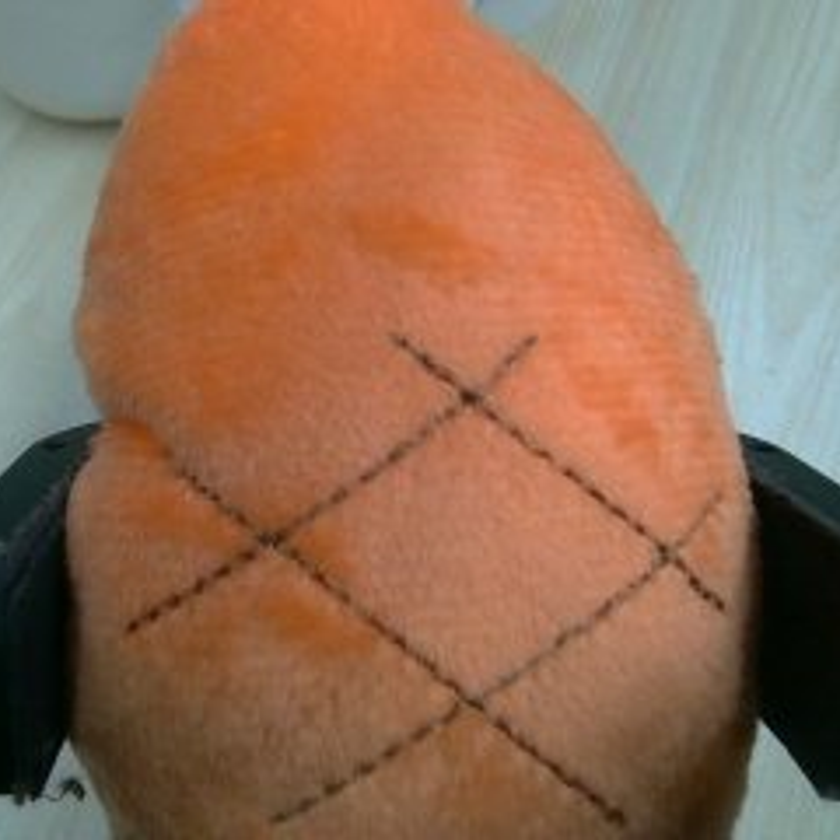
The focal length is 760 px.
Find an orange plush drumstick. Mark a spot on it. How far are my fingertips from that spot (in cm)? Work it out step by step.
Where the fingertips would meet: pixel (394, 470), depth ≈ 11.4 cm
Orange plush drumstick: pixel (407, 523), depth ≈ 6.2 cm
Forward = object depth - fingertip depth = 6.2 - 11.4 = -5.2 cm
Right of the fingertips ≈ -0.3 cm
Down from the fingertips ≈ 0.1 cm
Distance = √(forward² + right² + down²) = √((-5.2)² + (-0.3)² + 0.1²) = 5.2 cm
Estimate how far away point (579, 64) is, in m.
0.228
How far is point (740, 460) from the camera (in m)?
0.077
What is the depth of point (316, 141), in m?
0.067
